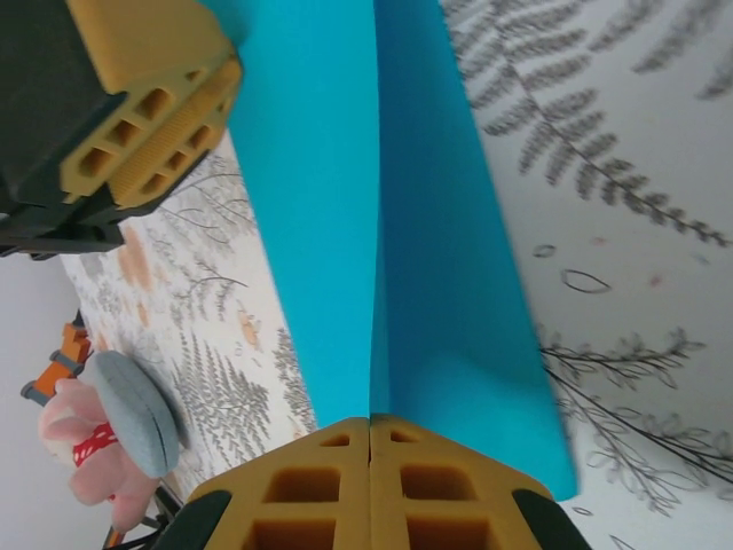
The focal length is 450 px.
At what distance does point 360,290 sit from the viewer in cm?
13.4

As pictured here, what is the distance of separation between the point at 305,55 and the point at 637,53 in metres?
0.082

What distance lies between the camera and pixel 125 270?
34.4cm

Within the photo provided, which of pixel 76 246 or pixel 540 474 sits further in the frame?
pixel 76 246

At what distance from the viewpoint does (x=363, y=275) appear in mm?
130

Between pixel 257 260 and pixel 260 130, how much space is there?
0.175ft

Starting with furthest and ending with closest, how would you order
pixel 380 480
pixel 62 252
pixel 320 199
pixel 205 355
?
pixel 205 355 > pixel 62 252 > pixel 320 199 > pixel 380 480

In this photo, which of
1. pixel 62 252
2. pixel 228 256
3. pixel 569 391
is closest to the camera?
pixel 569 391

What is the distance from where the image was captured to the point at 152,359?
1.188 ft

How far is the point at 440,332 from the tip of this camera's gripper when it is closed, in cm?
3.0

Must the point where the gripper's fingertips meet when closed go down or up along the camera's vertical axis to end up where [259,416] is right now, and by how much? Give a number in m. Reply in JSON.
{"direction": "down", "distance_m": 0.037}

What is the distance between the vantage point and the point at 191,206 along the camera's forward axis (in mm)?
212

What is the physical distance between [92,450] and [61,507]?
314mm

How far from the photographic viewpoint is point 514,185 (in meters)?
0.089

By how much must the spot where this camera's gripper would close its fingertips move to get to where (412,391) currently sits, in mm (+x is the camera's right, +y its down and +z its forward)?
(11, -3, 25)

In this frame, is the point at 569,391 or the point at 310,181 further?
the point at 310,181

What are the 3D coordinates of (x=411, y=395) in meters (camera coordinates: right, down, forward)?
(0.012, 0.032, 0.119)

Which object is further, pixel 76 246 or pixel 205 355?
pixel 205 355

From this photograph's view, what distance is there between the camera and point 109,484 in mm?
421

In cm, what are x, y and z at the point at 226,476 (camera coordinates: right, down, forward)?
(-2.1, 3.0, 6.8)

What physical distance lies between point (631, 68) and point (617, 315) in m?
0.041

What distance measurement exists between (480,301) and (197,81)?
0.102 metres

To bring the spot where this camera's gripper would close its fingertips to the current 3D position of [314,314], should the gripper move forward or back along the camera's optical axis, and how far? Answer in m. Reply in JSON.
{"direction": "forward", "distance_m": 0.062}

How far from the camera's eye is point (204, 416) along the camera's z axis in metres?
0.300

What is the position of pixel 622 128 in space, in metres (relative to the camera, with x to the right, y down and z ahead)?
(0.041, -0.023, 0.072)

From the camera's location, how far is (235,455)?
27.6 centimetres

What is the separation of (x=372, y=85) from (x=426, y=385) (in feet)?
0.246
